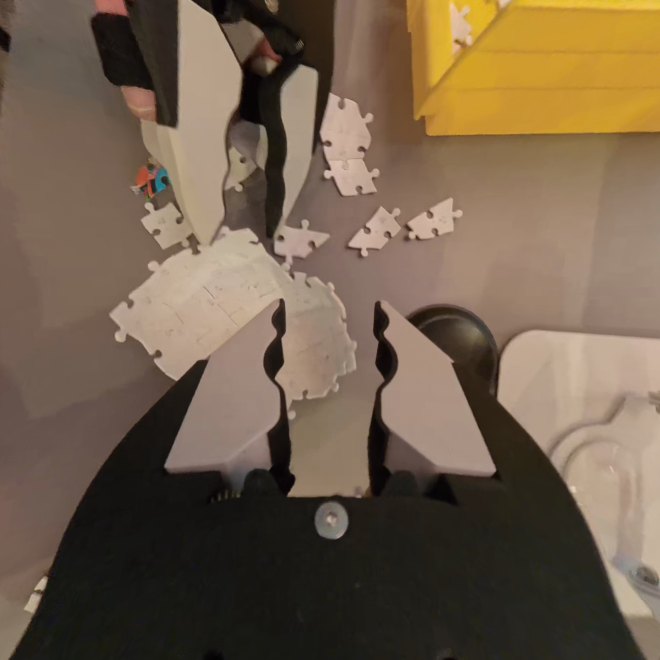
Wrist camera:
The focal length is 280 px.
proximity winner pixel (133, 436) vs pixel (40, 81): pixel (133, 436)
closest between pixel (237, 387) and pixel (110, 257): pixel (237, 387)
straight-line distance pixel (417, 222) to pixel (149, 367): 235 mm
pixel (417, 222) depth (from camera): 216 mm
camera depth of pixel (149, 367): 211 mm
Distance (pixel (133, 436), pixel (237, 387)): 27 mm
